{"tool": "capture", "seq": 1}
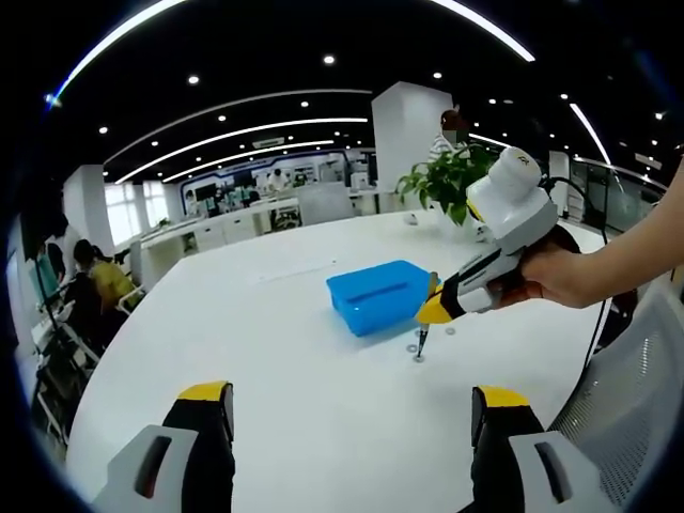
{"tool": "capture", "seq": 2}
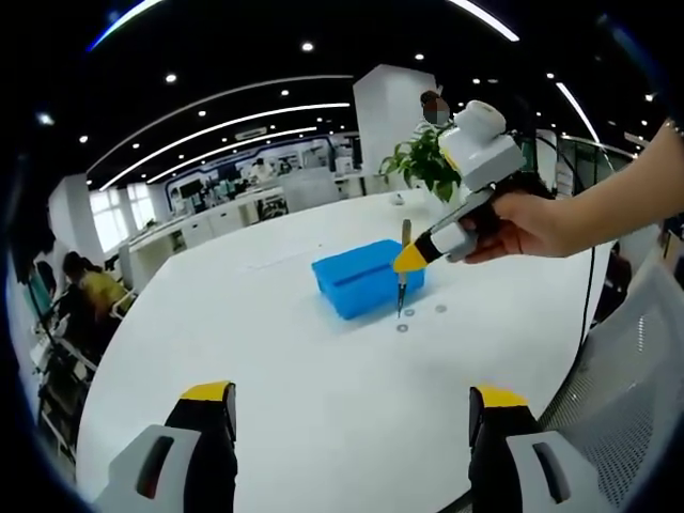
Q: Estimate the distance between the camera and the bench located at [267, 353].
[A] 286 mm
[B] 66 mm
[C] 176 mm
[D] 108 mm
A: A
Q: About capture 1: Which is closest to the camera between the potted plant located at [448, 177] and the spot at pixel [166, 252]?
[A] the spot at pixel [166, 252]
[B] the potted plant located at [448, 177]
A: B
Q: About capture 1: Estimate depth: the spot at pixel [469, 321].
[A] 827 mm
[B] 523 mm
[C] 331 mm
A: C
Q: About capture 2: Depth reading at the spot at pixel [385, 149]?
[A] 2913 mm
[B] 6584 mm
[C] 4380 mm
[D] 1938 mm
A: A
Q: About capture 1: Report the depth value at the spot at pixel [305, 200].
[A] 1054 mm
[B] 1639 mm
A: B
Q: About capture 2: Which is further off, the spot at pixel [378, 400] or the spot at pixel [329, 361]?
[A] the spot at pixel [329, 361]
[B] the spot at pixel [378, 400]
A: A
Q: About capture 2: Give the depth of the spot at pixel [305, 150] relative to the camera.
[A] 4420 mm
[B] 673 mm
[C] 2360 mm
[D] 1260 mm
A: A
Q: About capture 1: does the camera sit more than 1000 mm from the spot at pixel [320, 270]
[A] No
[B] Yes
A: A
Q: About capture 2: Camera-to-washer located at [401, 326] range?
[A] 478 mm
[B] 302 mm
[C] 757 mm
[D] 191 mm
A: B
